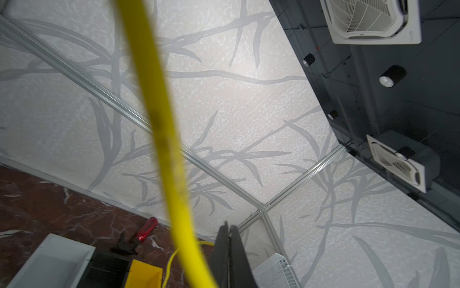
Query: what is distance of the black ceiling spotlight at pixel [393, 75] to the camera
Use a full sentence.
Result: The estimated depth of the black ceiling spotlight at pixel [393, 75] from the camera is 170.2 centimetres.
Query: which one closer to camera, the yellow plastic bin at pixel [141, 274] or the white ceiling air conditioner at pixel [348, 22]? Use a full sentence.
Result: The nearer to the camera, of the yellow plastic bin at pixel [141, 274] and the white ceiling air conditioner at pixel [348, 22], is the yellow plastic bin.
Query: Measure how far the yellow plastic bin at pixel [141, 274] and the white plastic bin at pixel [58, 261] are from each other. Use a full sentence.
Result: In the real scene, the yellow plastic bin at pixel [141, 274] and the white plastic bin at pixel [58, 261] are separated by 24.7 centimetres, point to point.
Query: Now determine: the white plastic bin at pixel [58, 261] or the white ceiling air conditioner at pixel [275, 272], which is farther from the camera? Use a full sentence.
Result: Between the white plastic bin at pixel [58, 261] and the white ceiling air conditioner at pixel [275, 272], the more distant from the lens is the white ceiling air conditioner.
